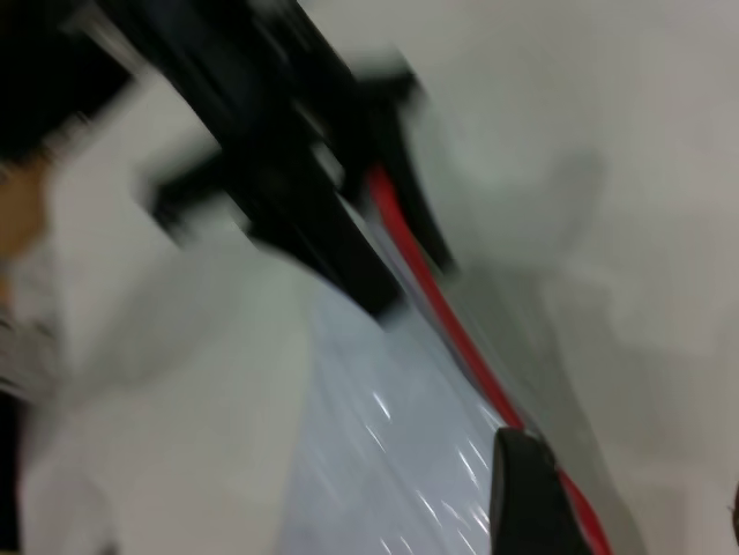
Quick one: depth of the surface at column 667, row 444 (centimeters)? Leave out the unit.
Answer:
32.1
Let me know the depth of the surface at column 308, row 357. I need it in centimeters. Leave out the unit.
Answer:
46.3
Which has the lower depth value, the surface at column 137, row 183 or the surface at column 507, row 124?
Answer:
surface at column 507, row 124
